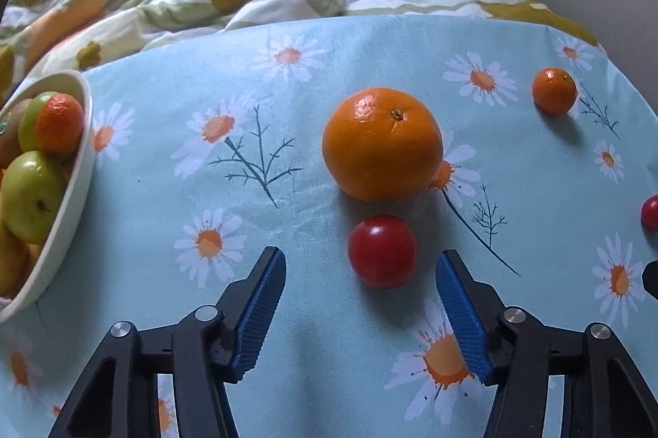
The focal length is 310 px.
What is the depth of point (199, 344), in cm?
6.1
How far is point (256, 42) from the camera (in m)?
0.218
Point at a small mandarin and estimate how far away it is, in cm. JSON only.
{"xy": [555, 91], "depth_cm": 19.0}
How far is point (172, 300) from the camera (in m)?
0.125
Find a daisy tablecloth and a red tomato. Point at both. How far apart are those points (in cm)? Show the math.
Daisy tablecloth: at (284, 369), depth ≈ 11.7 cm
Red tomato: at (381, 251), depth ≈ 12.5 cm
Difference across the image ≈ 7.1 cm
Depth difference = 12.5 - 11.7 = 0.8 cm
Straight-line distance = √(difference across the image² + depth difference²) = √(7.1² + 0.8²) = 7.1 cm
